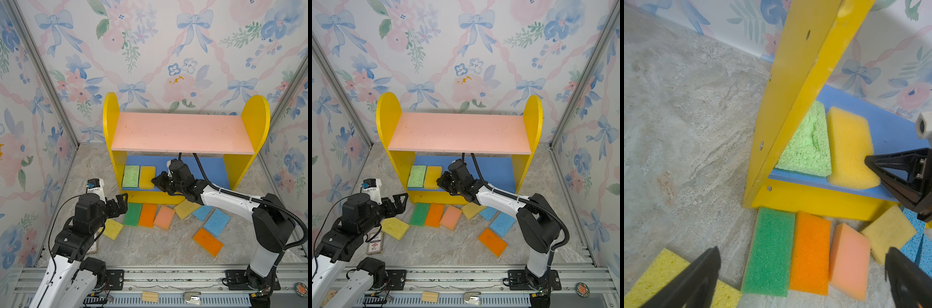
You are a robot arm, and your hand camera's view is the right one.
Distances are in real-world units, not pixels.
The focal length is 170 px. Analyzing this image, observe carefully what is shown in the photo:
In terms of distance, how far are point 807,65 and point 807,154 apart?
117 mm

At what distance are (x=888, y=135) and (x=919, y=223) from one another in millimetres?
252

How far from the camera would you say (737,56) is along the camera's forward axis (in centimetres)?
50.7

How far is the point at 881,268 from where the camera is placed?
337mm

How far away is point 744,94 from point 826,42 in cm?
38.6

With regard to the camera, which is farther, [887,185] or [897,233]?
[897,233]

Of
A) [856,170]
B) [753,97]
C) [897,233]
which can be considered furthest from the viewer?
[753,97]

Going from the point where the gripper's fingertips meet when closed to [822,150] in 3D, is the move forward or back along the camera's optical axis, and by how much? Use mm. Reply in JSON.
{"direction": "forward", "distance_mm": 126}

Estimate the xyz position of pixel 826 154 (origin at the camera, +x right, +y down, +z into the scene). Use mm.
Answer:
(63, 1, 216)

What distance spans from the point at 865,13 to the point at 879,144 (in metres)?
0.273

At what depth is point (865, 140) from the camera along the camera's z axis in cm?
24.6

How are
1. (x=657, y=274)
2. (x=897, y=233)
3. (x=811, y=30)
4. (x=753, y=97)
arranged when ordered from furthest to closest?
(x=753, y=97)
(x=897, y=233)
(x=657, y=274)
(x=811, y=30)

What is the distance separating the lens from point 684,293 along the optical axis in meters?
0.071

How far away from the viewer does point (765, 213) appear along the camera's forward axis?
30.3 centimetres

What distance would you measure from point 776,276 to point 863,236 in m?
0.188

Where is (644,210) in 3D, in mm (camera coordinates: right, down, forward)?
(-190, 77, 278)

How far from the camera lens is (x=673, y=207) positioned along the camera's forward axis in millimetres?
290

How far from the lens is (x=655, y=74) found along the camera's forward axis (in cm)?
39.7

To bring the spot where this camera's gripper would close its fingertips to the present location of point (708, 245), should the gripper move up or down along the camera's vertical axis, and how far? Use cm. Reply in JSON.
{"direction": "down", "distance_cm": 7.8}

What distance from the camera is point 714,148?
356 mm

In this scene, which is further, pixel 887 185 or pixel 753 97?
pixel 753 97

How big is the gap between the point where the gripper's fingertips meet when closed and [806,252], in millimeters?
230

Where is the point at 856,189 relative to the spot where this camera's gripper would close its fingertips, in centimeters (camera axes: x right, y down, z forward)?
(9.9, -0.5, 13.8)

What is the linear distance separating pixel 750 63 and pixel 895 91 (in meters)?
0.557

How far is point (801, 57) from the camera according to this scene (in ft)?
0.404

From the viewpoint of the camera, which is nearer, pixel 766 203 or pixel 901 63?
pixel 766 203

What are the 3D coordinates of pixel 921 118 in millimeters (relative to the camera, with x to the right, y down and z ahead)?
(220, -51, 235)
